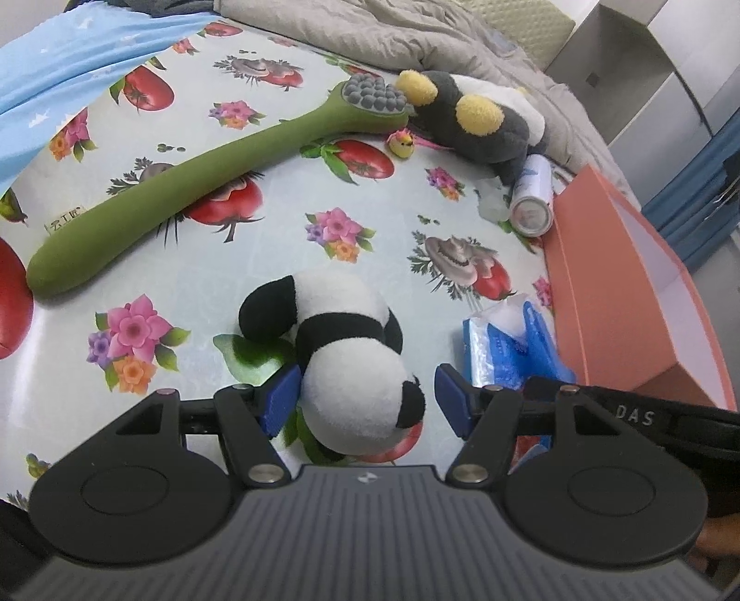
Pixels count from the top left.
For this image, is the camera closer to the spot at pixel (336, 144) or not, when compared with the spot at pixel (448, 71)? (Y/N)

Y

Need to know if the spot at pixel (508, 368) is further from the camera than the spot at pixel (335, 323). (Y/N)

Y

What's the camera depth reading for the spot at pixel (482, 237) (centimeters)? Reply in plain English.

About 35.9 cm.

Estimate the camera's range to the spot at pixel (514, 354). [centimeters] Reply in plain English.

Around 23.0 cm.

